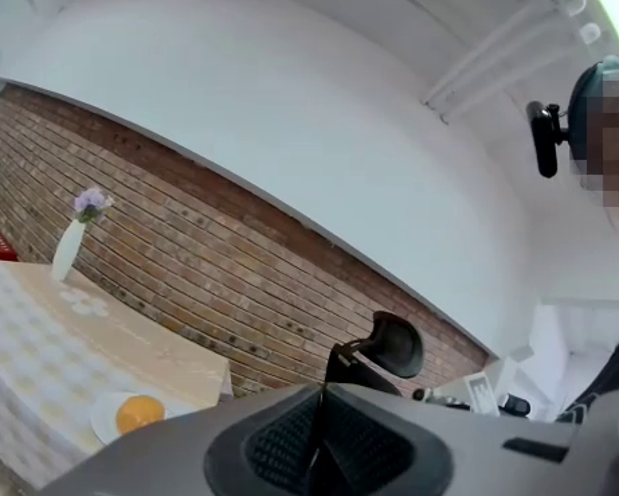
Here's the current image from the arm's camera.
The real-world distance between the spot at pixel (138, 335) and the spot at pixel (318, 309) is approximately 78.0 cm.
As far as I can tell, the spot at pixel (289, 129) is 95.8 cm from the camera.
The estimated distance from the spot at pixel (447, 172) to the spot at pixel (289, 129) is 112.0 cm.
The z-distance from the camera to the spot at pixel (318, 309) is 100.0 cm.
Measured in 3D, the distance from the spot at pixel (326, 276) to the spot at pixel (184, 368) is 75.3 cm.
Of the spot at pixel (184, 368) and the spot at pixel (188, 355), the one in front from the camera's view is the spot at pixel (184, 368).
